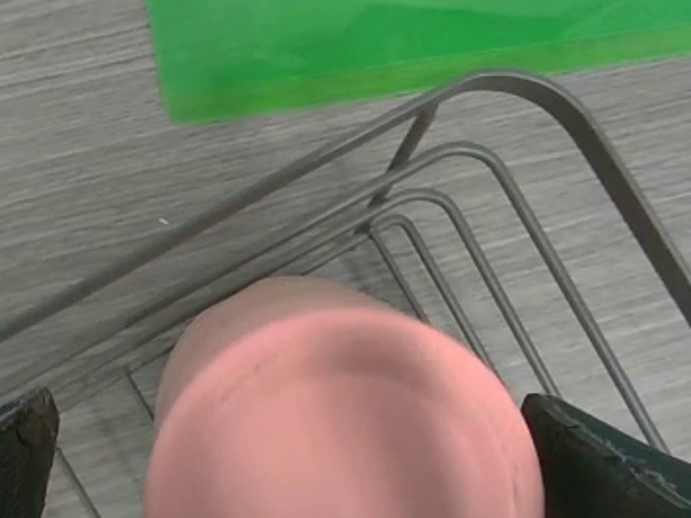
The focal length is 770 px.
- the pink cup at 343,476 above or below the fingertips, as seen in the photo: below
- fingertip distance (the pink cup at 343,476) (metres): 0.041
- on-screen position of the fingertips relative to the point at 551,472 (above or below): above
